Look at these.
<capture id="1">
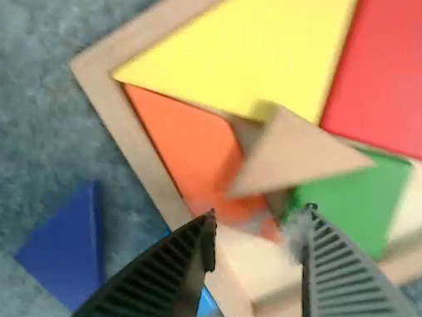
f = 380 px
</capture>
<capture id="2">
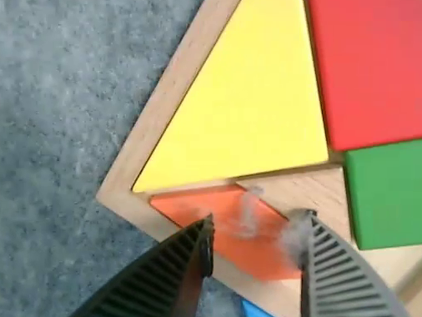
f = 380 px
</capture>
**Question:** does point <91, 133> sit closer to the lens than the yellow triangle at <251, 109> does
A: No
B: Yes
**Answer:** A

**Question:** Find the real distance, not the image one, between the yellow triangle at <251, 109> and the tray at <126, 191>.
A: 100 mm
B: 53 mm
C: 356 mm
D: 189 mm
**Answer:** B

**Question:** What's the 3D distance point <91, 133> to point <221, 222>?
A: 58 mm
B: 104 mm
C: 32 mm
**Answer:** A

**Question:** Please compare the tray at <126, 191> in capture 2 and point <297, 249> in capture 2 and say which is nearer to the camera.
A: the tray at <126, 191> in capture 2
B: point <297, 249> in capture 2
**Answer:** B

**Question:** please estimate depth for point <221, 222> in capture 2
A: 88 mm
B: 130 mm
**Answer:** B

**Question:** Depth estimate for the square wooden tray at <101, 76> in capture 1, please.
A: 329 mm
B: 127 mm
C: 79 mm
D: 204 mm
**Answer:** B

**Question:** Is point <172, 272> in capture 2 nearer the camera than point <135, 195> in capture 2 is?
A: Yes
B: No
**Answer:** A

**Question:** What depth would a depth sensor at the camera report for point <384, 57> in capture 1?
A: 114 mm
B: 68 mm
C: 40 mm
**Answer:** A

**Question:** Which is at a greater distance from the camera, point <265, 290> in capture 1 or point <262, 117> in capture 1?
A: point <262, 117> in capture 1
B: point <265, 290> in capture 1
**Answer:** B

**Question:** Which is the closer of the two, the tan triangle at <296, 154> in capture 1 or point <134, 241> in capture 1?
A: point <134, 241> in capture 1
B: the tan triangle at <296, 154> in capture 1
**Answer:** B

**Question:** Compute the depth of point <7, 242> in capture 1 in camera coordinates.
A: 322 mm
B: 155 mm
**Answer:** B

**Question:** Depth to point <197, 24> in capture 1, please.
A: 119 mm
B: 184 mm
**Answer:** A

